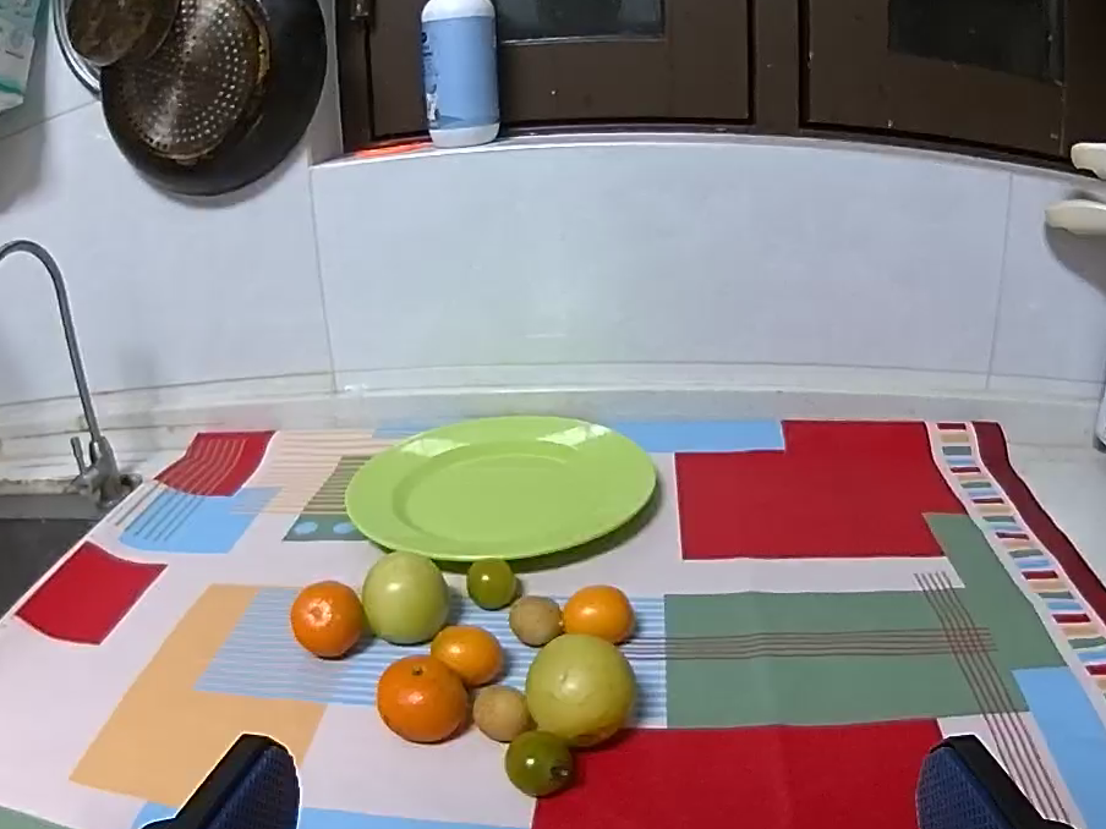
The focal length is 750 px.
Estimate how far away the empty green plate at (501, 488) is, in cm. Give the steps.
Physical size ~ 22.1 cm
Opposite edges: (345, 498), (659, 483)
Size in the image = sqrt((659 - 345)**2 + (498 - 483)**2) = 314 px
Distance = focal length * physical size / size in the image = 750 * 22.1 / 314 = 52.8 cm
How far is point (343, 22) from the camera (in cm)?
53.3
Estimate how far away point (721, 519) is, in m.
0.510
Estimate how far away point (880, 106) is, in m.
0.561
